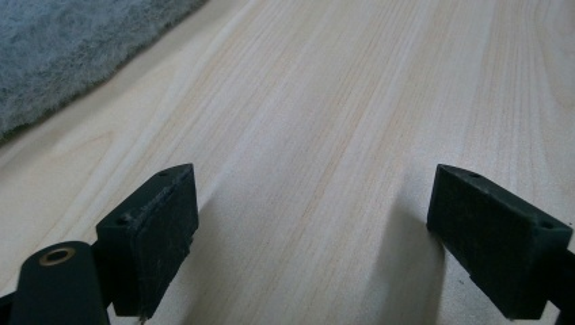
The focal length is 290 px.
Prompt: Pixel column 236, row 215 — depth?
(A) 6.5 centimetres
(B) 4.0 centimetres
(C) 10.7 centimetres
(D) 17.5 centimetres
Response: (C) 10.7 centimetres

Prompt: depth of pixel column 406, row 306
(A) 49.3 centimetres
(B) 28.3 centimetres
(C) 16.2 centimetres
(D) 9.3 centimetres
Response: (D) 9.3 centimetres

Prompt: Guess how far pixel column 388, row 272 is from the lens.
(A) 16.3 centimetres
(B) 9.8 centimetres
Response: (B) 9.8 centimetres

